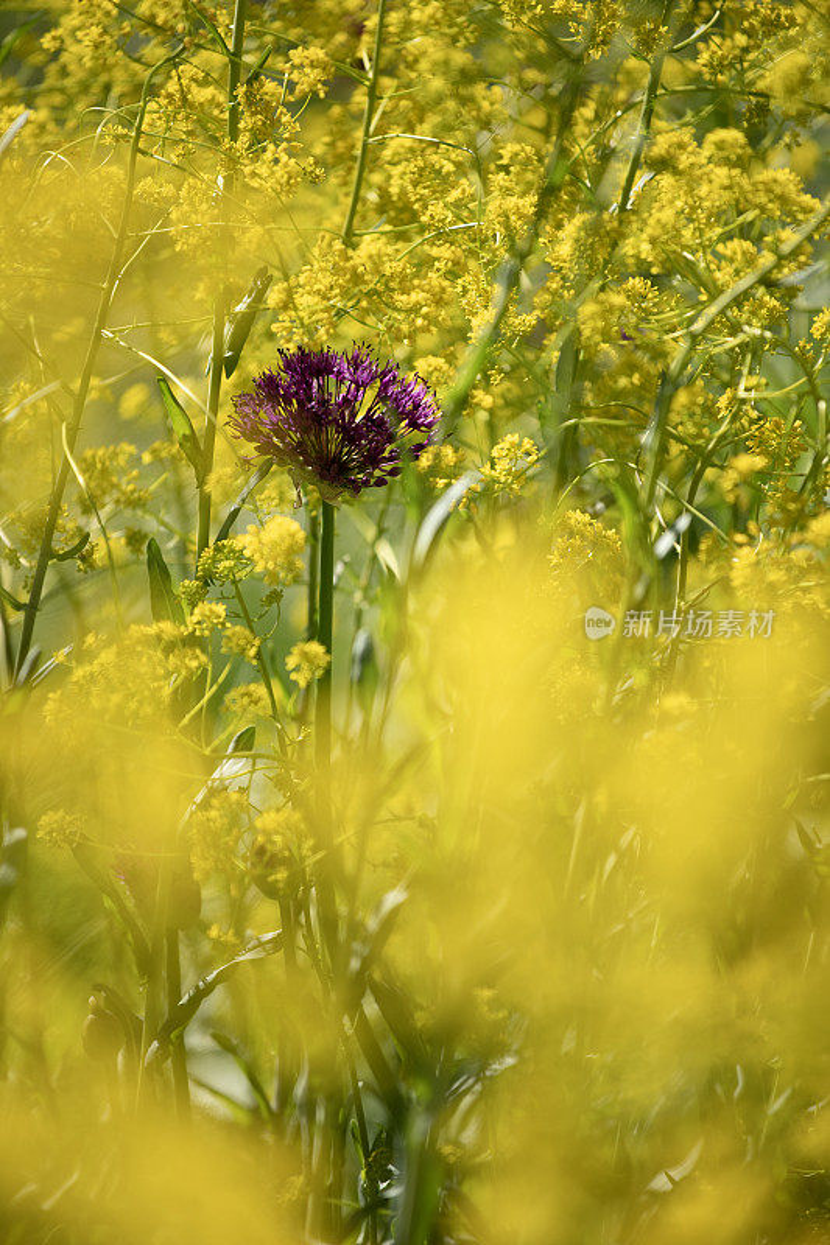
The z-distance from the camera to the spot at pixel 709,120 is 0.442 m.
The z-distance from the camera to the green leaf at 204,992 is 0.448 m.
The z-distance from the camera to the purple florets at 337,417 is 0.415 m.
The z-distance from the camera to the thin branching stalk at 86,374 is 0.440 m.
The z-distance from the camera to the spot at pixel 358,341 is 0.450 m.
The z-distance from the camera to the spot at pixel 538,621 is 0.449 m.
